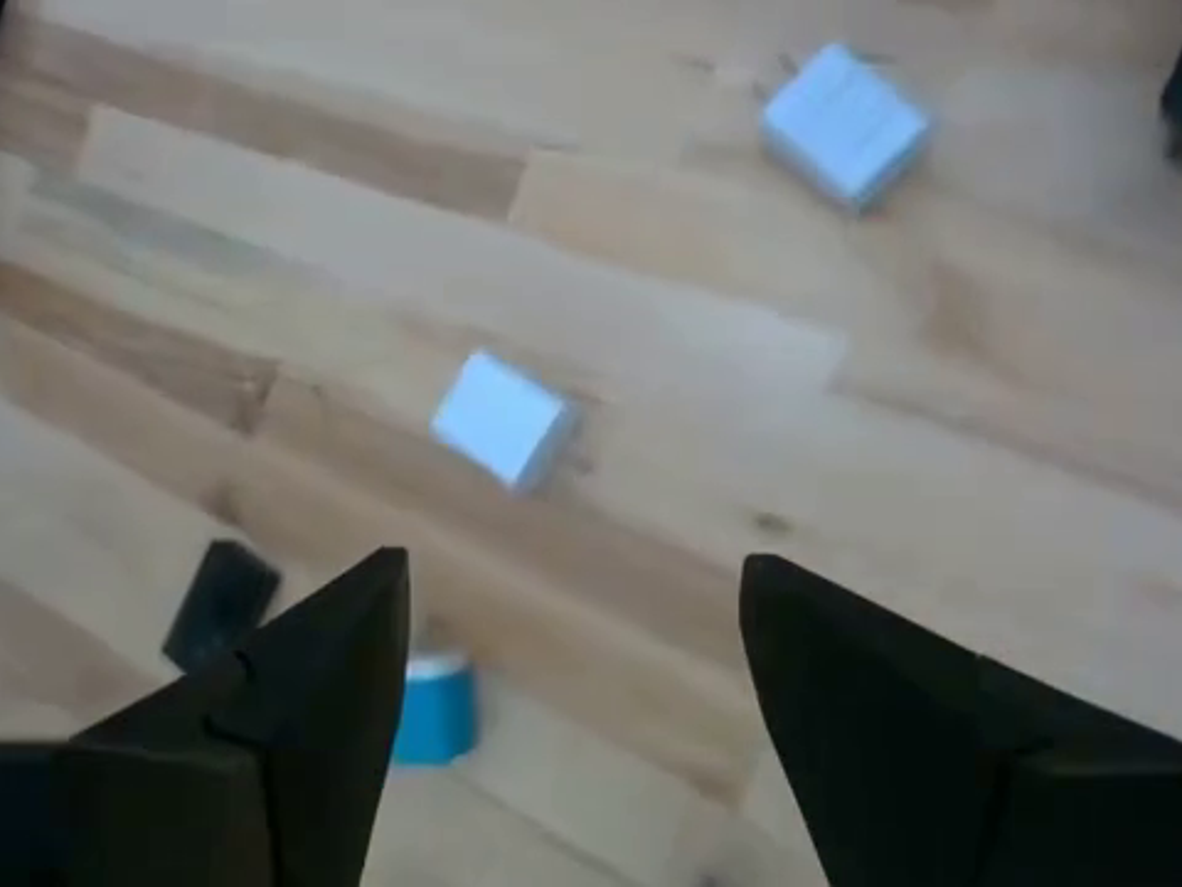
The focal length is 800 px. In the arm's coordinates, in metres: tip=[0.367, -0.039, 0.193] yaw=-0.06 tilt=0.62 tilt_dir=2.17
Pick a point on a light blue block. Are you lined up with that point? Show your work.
Light blue block: pixel (845, 124)
Spot straight below the gripper: (753, 558)
Offset right in the image ~ 0.039 m
Offset up in the image ~ 0.149 m
Image right, in the arm's axes = (cos(yaw), sin(yaw)) = (cos(-0.06), sin(-0.06)) = (0.998, -0.060)
Image up, in the arm's axes = (-sin(yaw), cos(yaw)) = (0.060, 0.998)
Move = offset right * image right + offset up * image up = 0.039 * (0.998, -0.060) + 0.149 * (0.060, 0.998) = (0.048, 0.146) m
Target = tip + move = (0.367, -0.039) + (0.048, 0.146) = (0.415, 0.107) m
Distance to move = sqrt(0.048**2 + 0.146**2) = 0.154 m
Lined up (within 0.02 m)? 0.154 >= 0.02, so no
